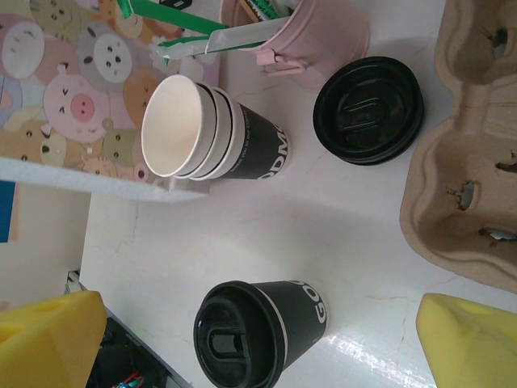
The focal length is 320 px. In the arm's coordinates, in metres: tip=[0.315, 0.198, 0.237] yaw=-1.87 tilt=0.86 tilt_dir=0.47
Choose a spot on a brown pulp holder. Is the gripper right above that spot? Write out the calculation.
Brown pulp holder: pixel (458, 212)
Where the gripper would land: (426, 257)
Offset right in the picture ~ 0.027 m
Offset up in the picture ~ 0.037 m
Picture right, in the arm's axes = (cos(yaw), sin(yaw)) = (cos(-1.87), sin(-1.87)) = (-0.295, -0.956)
Picture up, in the arm's axes = (-sin(yaw), cos(yaw)) = (0.956, -0.295)
Move = offset right * picture right + offset up * picture up = 0.027 * (-0.295, -0.956) + 0.037 * (0.956, -0.295) = (0.027, -0.037) m
New position = tip + move = (0.315, 0.198) + (0.027, -0.037) = (0.342, 0.161) m
Distance to move = sqrt(0.027**2 + (-0.037)**2) = 0.046 m
Lined up (within 0.02 m)? 0.046 >= 0.02, so no
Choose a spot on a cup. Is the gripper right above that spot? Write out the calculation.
Cup: pixel (254, 329)
Where the gripper would land: (426, 257)
Offset right in the picture ~ -0.092 m
Offset up in the picture ~ -0.048 m
Picture right, in the arm's axes = (cos(yaw), sin(yaw)) = (cos(-1.87), sin(-1.87)) = (-0.295, -0.956)
Picture up, in the arm's axes = (-sin(yaw), cos(yaw)) = (0.956, -0.295)
Move = offset right * picture right + offset up * picture up = -0.092 * (-0.295, -0.956) + (-0.048) * (0.956, -0.295) = (-0.019, 0.102) m
New position = tip + move = (0.315, 0.198) + (-0.019, 0.102) = (0.296, 0.300) m
Distance to move = sqrt((-0.019)**2 + 0.102**2) = 0.104 m
Lined up (within 0.02 m)? 0.104 >= 0.02, so no
